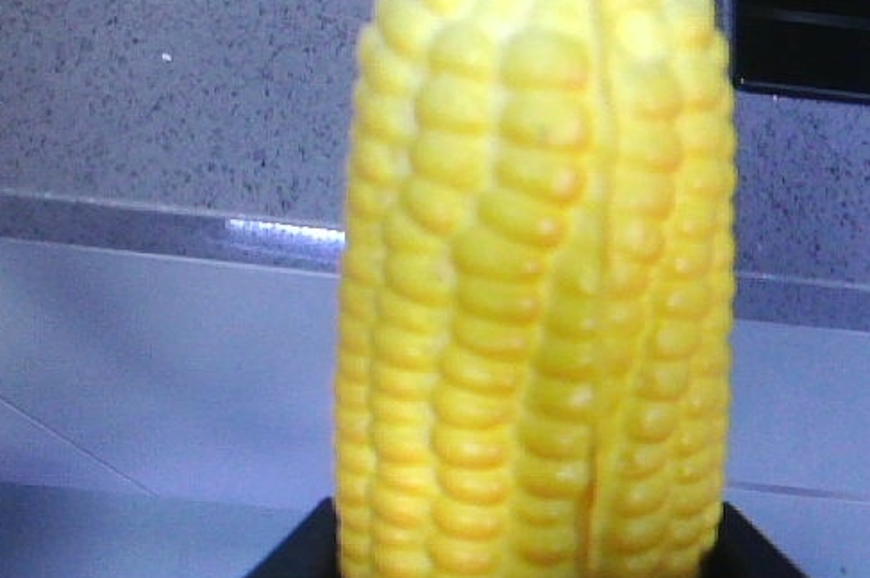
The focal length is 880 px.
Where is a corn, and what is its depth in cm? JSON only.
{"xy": [536, 284], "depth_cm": 8.4}
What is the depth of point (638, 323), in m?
0.087
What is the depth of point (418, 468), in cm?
8.9
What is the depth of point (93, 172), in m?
0.342
